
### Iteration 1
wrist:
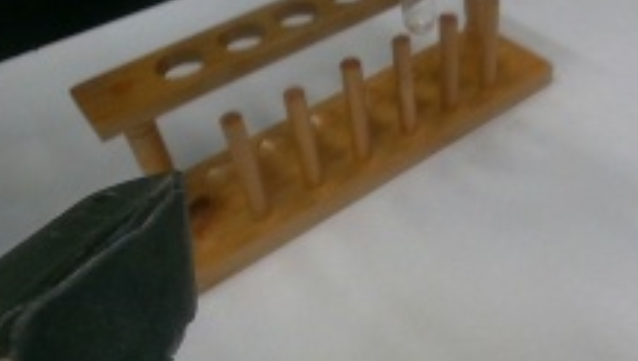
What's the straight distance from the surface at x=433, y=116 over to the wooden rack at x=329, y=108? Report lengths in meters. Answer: 0.060
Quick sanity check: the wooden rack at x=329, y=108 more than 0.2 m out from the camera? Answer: Yes.
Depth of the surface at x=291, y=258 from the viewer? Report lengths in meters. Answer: 0.317

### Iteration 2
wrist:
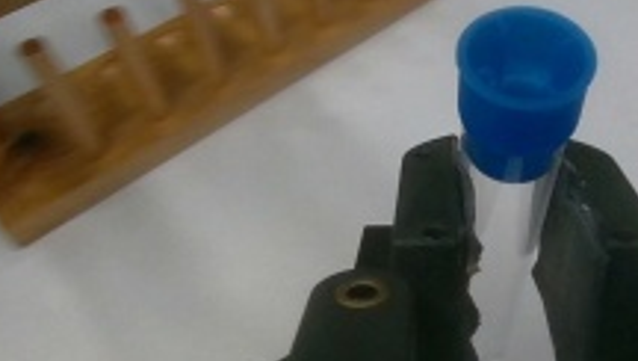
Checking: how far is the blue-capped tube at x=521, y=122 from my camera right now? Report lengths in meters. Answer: 0.061

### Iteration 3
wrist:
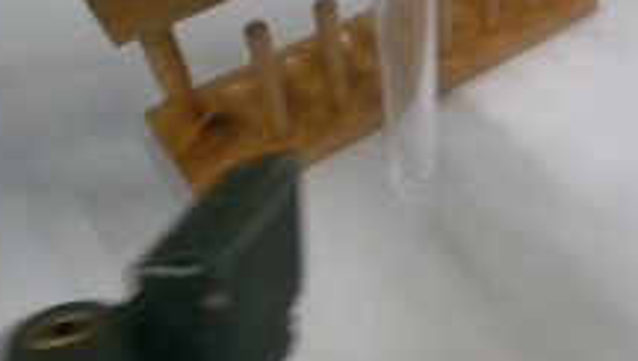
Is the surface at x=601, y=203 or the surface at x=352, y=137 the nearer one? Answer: surface at x=601, y=203
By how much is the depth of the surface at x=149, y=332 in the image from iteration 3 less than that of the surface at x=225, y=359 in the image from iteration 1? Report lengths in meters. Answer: 0.211

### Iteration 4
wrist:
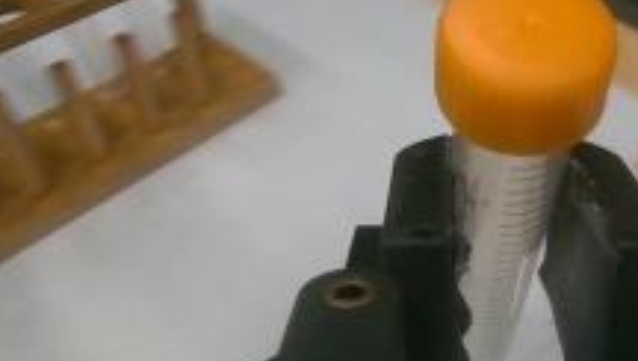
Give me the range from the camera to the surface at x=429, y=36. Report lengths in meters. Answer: 0.423
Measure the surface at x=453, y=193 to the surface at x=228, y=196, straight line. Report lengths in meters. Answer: 0.263
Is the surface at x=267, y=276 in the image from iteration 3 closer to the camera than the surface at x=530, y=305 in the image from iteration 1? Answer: Yes.
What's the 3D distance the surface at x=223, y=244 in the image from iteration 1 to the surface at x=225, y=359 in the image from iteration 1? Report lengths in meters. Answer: 0.054
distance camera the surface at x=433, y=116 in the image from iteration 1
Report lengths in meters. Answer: 0.351
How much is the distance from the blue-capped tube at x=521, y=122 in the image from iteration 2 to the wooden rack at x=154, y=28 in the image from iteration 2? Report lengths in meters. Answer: 0.302
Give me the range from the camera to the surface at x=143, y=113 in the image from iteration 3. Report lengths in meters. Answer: 0.318
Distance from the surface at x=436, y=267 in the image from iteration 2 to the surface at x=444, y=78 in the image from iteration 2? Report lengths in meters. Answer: 0.253
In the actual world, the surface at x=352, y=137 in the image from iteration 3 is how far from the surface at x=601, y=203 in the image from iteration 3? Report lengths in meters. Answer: 0.116
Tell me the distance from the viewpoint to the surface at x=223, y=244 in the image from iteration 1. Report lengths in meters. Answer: 0.312
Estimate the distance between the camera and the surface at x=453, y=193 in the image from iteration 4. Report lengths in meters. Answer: 0.086
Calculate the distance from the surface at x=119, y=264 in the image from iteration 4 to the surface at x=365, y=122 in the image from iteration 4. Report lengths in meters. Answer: 0.146
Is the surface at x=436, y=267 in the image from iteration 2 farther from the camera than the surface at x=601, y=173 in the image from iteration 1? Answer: No.
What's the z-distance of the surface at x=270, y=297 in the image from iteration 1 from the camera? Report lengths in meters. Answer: 0.303
